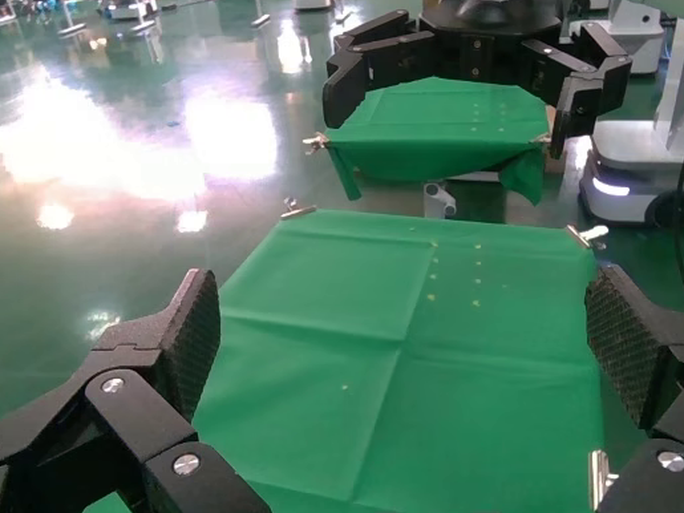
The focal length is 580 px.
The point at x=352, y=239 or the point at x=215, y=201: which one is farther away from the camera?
the point at x=215, y=201
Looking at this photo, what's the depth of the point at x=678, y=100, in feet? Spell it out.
five feet
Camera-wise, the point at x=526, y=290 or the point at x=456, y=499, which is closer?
the point at x=456, y=499
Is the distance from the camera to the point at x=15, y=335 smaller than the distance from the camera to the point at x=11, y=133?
yes
